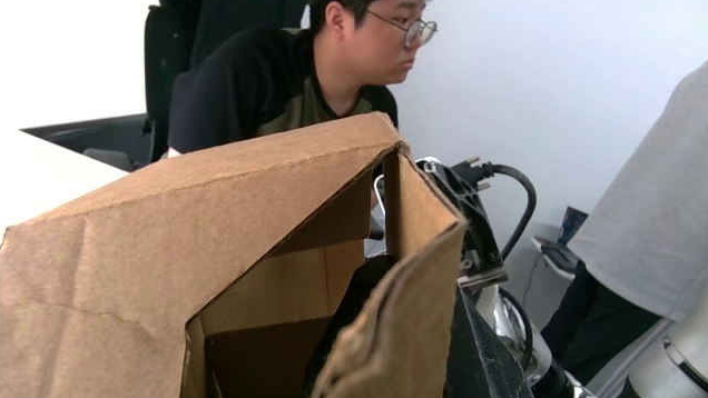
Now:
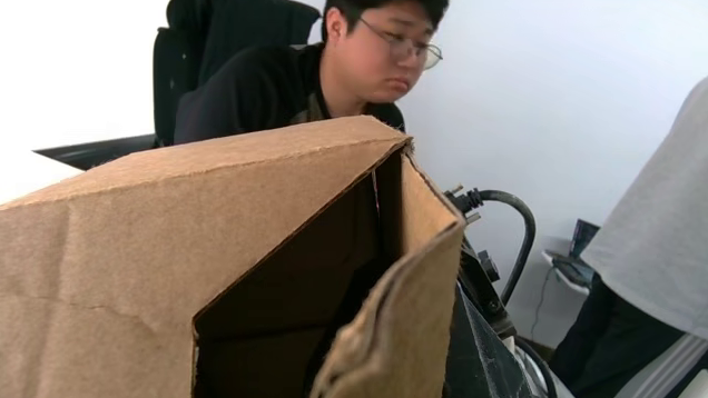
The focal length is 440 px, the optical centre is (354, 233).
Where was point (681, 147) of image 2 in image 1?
[665, 138]
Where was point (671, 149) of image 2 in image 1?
[656, 140]
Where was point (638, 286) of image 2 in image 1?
[618, 273]
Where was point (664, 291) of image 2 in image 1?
[642, 278]
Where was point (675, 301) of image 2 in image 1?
[652, 288]
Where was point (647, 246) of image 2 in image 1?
[628, 234]
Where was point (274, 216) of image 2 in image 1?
moved
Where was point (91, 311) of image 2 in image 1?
moved
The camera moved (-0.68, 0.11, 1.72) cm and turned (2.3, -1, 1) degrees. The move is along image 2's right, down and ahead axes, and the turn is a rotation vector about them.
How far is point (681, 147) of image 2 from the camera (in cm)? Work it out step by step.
Match in image 1: (665, 138)
Lens distortion: small
Corrected for the turn = (665, 138) rotated by (-2.3, 1, -1) degrees = (672, 150)
Disparity in x = 672 − 681 = -9 px, too small to triangulate
Depth ≈ 90.7 cm
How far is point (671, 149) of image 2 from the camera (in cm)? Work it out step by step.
Match in image 1: (656, 140)
Lens distortion: small
Corrected for the turn = (656, 140) rotated by (-2.3, 1, -1) degrees = (663, 152)
Disparity in x = 663 − 671 = -8 px, too small to triangulate
Depth ≈ 92.9 cm
